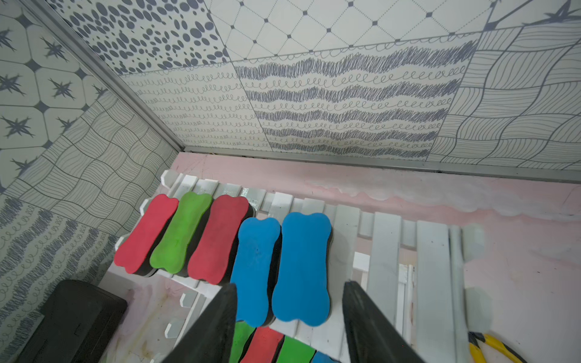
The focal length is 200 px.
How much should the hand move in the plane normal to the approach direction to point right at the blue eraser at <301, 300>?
0.3 inches to the right; 1.6 inches down
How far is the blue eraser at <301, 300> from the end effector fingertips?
1.9 inches
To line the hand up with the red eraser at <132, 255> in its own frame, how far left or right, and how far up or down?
5.7 inches to the left; 2.2 inches down
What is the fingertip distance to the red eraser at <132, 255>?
6.7 inches
